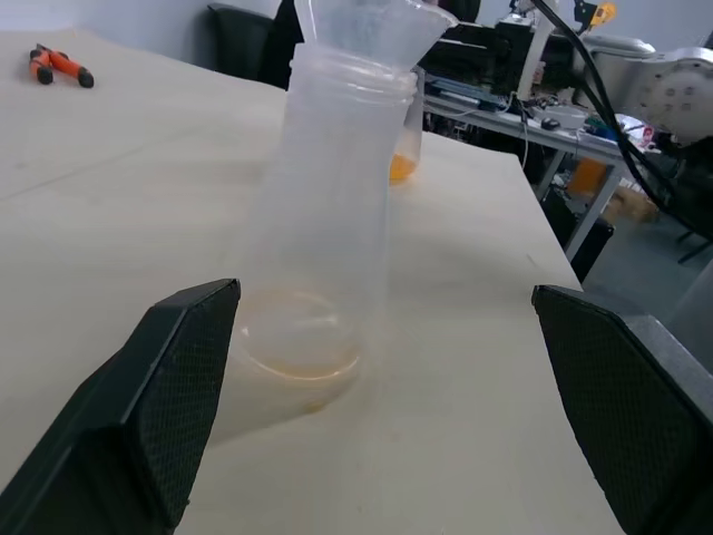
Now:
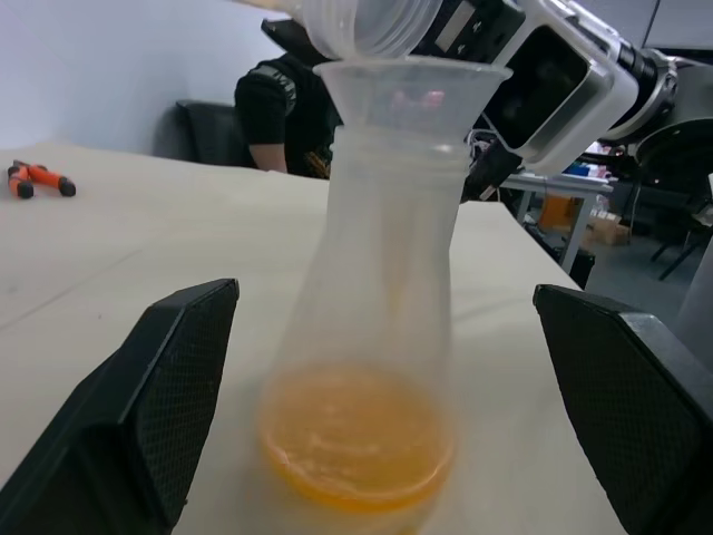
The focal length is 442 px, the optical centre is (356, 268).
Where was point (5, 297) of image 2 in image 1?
[12, 172]
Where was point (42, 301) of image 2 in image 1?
[46, 181]
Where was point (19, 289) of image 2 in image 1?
[26, 167]
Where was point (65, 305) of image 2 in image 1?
[66, 188]
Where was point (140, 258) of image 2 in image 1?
[144, 156]
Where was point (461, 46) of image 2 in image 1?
out of view
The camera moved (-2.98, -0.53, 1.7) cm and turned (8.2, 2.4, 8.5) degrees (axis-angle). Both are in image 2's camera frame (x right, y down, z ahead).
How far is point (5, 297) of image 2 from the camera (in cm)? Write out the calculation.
Match in image 1: (12, 172)
Lens distortion: too large to triangulate
Estimated depth ≈ 26.9 cm
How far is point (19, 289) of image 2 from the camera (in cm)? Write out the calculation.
Match in image 1: (26, 167)
Lens distortion: small
With the camera's turn undone = (26, 167) rotated by (-8.2, -2.4, -8.5) degrees = (-6, 281)
Shift in x = -6 - 19 = -25 px
Pixels from centre = -6 - 356 = -362 px
Depth = (focal length · move right - pixels from centre · move ahead) / shift = (442 · (-2.98) - (-362) · 1.7) / (-25) = (-1317.16 - (-615.4)) / (-25) = -701.76 / (-25) = 28.1 cm
